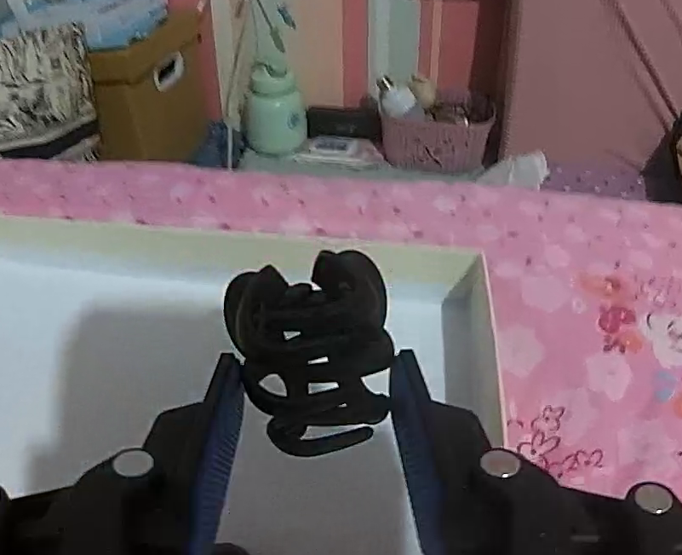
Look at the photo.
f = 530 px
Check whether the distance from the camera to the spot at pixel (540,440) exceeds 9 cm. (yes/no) yes
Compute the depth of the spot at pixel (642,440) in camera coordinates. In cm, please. 17.8 cm.
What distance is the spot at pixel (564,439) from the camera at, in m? The depth is 0.186 m.
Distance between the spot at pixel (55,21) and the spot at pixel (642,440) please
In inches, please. Straight line: 34.6 in.
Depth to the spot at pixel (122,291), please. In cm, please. Somewhere near 25.0 cm.
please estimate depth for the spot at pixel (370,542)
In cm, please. Roughly 16.7 cm.
